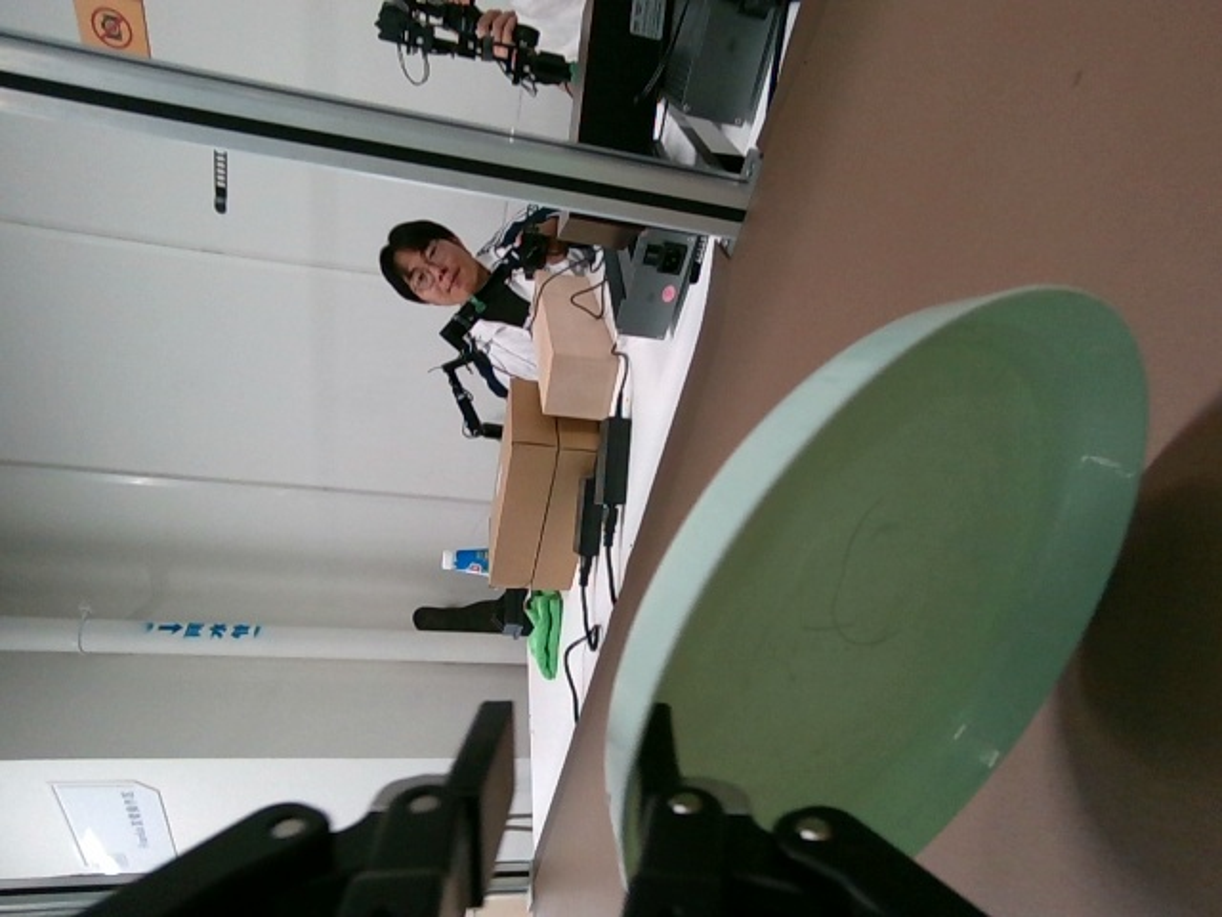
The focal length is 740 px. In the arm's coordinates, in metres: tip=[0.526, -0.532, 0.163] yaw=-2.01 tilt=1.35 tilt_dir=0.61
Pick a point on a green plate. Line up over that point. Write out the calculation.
Green plate: pixel (867, 606)
Where the gripper would land: (716, 746)
Error right in the picture ≈ 0.001 m
Error up in the picture ≈ 0.035 m
Picture right, in the arm's axes = (cos(yaw), sin(yaw)) = (cos(-2.01), sin(-2.01)) = (-0.425, -0.905)
Picture up, in the arm's axes = (-sin(yaw), cos(yaw)) = (0.905, -0.425)
Move = error right × picture right + error up × picture up = 0.001 × (-0.425, -0.905) + 0.035 × (0.905, -0.425) = (0.031, -0.016) m
Target = tip + move = (0.526, -0.532) + (0.031, -0.016) = (0.557, -0.548) m
Distance to move = √(0.031² + (-0.016)²) = 0.035 m
Lined up to begin with (within 0.02 m)? 0.035 ≥ 0.02, so no
